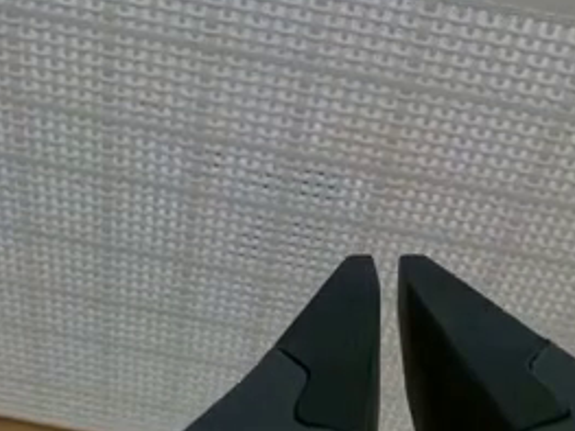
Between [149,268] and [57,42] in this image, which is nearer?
[57,42]

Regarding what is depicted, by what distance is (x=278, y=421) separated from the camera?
62 mm

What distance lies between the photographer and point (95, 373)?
25.8 centimetres

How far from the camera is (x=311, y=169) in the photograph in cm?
19.9

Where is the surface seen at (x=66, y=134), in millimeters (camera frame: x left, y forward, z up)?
(63, 203, 23)

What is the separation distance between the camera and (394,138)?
0.191 metres

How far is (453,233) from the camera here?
0.676ft

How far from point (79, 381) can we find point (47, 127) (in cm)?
10.4

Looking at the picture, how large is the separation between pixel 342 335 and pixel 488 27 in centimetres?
11.8

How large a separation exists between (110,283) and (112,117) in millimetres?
61

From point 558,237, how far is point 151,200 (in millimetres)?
119

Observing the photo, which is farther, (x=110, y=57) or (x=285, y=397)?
(x=110, y=57)

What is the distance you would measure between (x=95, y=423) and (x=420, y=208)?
6.05 inches

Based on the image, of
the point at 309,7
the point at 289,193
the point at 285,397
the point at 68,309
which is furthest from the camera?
the point at 68,309

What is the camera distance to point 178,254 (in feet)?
0.729

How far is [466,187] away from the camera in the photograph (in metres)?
0.197

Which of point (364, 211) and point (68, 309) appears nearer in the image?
point (364, 211)

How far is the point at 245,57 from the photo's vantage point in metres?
0.182

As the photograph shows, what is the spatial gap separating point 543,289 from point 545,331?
0.69 inches

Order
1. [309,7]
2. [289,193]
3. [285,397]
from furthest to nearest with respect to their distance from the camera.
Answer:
[289,193]
[309,7]
[285,397]

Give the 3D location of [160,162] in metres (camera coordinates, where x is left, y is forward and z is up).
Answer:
(0.036, 0.204, 0.015)

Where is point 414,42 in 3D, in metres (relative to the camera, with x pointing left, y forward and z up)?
(-0.032, 0.175, 0.044)

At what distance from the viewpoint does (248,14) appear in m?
0.176
